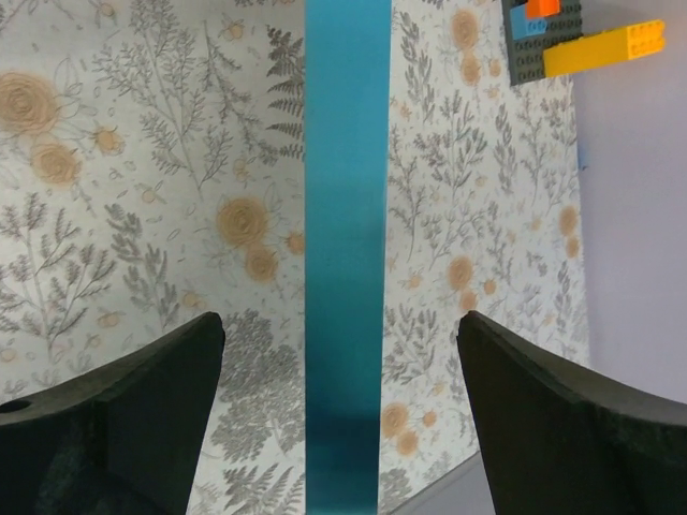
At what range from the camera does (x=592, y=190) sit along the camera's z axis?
0.625 meters

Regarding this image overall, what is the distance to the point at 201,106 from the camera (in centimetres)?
36.7

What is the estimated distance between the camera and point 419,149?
0.482 m

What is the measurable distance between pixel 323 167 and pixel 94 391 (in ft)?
0.280

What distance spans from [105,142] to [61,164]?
34mm

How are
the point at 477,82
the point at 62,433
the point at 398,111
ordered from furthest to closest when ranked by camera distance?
1. the point at 477,82
2. the point at 398,111
3. the point at 62,433

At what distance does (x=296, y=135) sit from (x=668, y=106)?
1.387 ft

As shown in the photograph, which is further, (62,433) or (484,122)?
(484,122)

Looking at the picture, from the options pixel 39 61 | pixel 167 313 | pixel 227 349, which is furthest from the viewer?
pixel 227 349

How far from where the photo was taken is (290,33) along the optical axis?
1.297 feet

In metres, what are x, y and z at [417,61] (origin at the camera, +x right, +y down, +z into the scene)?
(0.073, -0.196, 0.466)

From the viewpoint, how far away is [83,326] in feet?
1.132

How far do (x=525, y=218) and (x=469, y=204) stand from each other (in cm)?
10.0

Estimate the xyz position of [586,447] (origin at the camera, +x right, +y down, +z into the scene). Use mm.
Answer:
(37, 29, 70)

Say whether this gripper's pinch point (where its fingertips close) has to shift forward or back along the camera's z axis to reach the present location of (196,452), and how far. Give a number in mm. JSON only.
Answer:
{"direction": "back", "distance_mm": 30}

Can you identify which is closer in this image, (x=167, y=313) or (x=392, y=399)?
(x=167, y=313)

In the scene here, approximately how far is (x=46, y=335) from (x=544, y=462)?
35.6 cm

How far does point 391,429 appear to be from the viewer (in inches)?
20.30

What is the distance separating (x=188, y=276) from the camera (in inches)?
14.94

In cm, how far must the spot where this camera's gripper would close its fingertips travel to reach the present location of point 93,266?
26.9

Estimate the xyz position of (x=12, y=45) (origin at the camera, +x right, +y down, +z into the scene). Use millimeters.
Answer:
(-217, -139, 302)

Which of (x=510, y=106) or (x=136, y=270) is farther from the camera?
(x=510, y=106)

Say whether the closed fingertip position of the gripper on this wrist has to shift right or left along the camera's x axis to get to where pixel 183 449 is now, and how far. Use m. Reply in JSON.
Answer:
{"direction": "left", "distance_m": 0.038}

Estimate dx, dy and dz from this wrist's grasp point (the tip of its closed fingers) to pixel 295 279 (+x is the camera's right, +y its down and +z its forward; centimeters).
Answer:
(-4.3, 0.0, 28.1)

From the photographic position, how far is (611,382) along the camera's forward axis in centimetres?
9.0

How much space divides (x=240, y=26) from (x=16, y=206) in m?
0.215

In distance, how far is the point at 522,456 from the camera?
0.094 metres
